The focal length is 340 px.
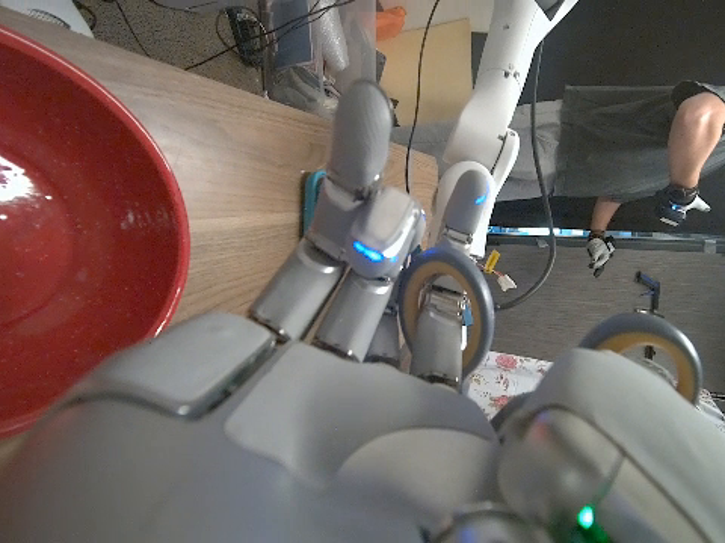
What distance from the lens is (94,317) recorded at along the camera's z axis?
0.754 ft

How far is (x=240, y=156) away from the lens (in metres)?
0.35

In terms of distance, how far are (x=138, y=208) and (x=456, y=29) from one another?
254.9 centimetres

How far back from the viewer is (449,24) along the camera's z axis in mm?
2221

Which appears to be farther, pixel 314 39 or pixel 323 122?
pixel 314 39

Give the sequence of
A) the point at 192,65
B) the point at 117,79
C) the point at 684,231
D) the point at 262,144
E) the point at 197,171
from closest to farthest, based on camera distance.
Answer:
the point at 117,79
the point at 197,171
the point at 262,144
the point at 192,65
the point at 684,231

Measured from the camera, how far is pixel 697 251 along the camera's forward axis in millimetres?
1849

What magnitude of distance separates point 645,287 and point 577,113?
1288mm

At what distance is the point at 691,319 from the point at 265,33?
273.9cm

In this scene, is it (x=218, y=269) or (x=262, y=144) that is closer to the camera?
(x=218, y=269)

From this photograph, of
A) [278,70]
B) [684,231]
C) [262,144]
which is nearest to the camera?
[262,144]

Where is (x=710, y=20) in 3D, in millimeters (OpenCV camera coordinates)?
(1964, -1321, 1642)

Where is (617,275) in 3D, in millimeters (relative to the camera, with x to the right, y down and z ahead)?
(1731, 21, 2033)

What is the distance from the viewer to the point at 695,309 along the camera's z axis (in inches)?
72.65

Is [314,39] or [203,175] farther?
[314,39]

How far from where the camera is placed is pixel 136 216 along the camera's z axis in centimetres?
24.1

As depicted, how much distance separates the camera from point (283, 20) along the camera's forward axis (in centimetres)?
143.5

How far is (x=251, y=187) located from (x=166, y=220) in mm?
134

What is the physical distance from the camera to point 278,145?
15.49 inches

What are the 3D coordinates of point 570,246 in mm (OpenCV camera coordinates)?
(1394, -156, 2060)

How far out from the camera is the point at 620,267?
2046 millimetres

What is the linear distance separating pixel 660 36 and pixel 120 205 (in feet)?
8.93

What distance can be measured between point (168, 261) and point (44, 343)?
70mm
